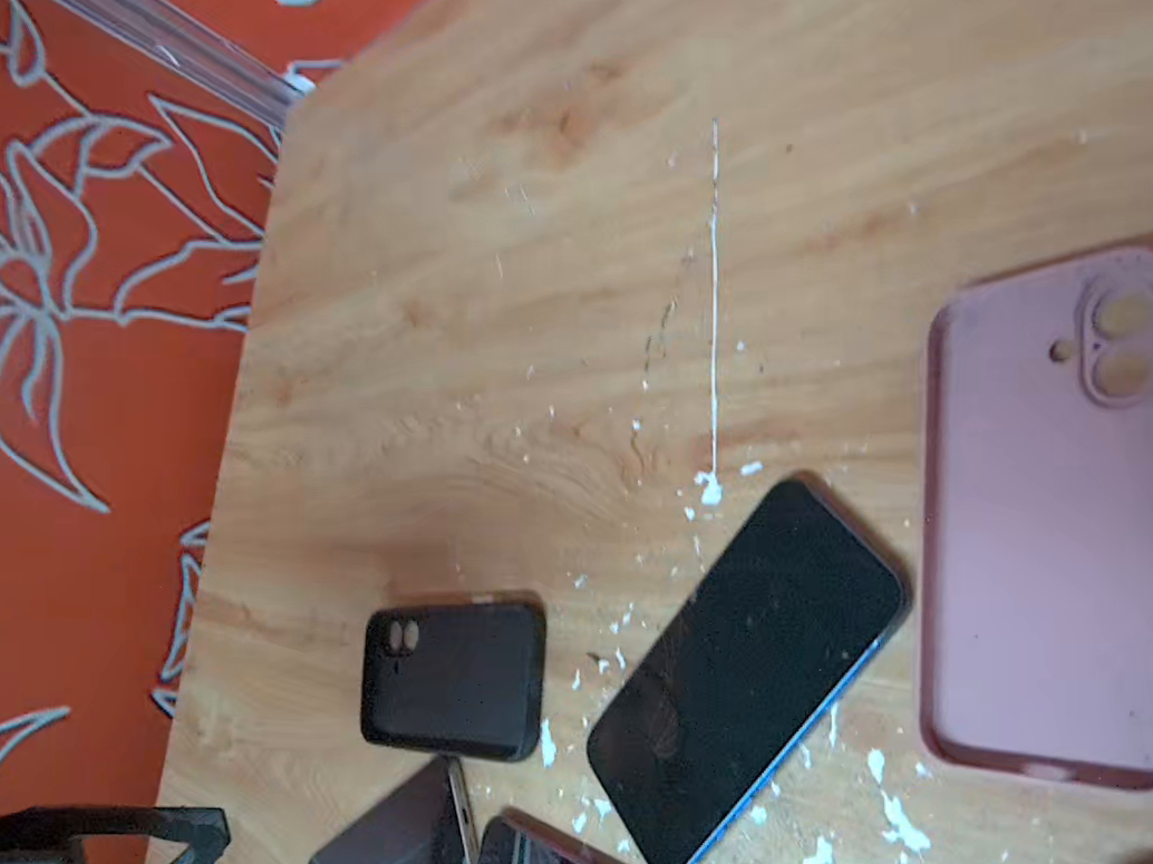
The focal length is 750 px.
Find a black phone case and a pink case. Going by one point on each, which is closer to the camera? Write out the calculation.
Black phone case: pixel (447, 695), depth ≈ 41.0 cm
Pink case: pixel (1057, 560), depth ≈ 23.1 cm
Compare the depths: 23.1 < 41.0
Answer: pink case
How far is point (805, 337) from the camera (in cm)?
30.6
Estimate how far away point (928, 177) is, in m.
0.283
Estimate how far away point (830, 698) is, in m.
0.269
